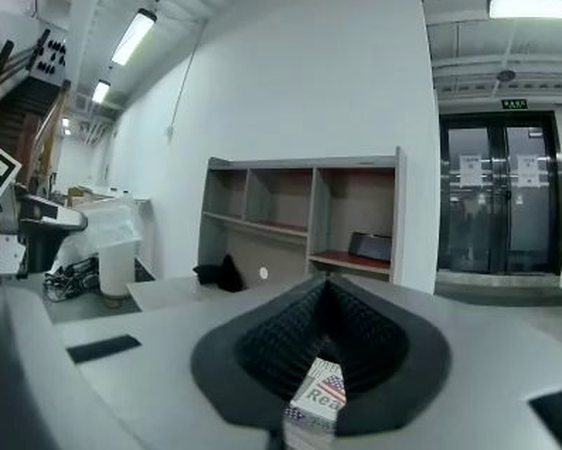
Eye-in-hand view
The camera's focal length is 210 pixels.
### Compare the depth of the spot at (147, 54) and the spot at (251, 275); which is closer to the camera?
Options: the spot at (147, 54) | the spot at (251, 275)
the spot at (251, 275)

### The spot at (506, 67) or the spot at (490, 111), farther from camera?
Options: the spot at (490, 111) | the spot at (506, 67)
the spot at (490, 111)

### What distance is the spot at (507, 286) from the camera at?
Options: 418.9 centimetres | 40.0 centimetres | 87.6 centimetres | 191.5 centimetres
191.5 centimetres

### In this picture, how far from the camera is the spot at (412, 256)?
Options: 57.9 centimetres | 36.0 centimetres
57.9 centimetres

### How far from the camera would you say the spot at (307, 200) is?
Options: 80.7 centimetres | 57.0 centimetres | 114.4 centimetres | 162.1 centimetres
80.7 centimetres

